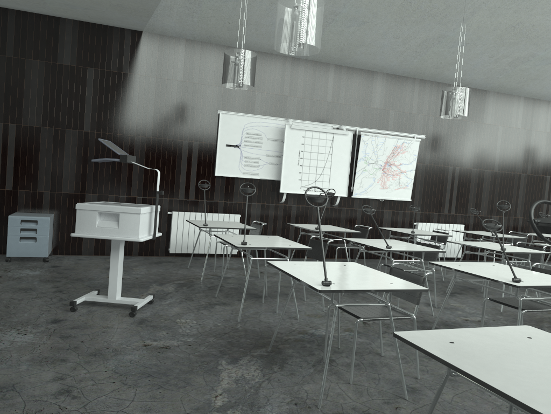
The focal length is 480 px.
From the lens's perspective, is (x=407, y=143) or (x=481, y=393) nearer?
(x=481, y=393)

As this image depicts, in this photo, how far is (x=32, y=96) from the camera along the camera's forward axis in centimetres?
643

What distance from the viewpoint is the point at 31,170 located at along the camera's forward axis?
6.47 m

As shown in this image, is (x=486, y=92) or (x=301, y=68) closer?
(x=301, y=68)

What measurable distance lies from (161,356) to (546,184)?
9.18 meters

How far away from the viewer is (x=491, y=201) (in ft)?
30.3

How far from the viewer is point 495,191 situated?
30.4 feet

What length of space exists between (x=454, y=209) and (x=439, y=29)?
3394mm

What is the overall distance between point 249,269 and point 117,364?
1456mm

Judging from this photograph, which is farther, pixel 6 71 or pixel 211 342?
pixel 6 71

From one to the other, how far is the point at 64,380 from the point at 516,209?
29.8 feet

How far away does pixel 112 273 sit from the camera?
4.19 m

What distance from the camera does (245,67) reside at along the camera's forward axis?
515cm

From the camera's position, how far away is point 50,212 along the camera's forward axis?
21.6 ft

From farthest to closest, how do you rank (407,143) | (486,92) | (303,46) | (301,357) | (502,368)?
(486,92) > (407,143) > (303,46) > (301,357) > (502,368)

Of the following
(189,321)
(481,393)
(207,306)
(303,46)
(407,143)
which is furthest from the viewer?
(407,143)

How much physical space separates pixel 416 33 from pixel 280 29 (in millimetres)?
4313

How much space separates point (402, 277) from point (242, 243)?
56.8 inches

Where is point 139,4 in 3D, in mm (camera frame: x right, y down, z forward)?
(-1413, -2107, 4963)

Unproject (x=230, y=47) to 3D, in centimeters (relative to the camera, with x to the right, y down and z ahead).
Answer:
(-69, -246, 735)

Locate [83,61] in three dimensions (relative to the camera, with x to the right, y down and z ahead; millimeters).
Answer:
(-2670, -2019, 6642)

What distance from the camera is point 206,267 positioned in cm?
657

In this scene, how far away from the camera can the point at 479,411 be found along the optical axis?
2.71m
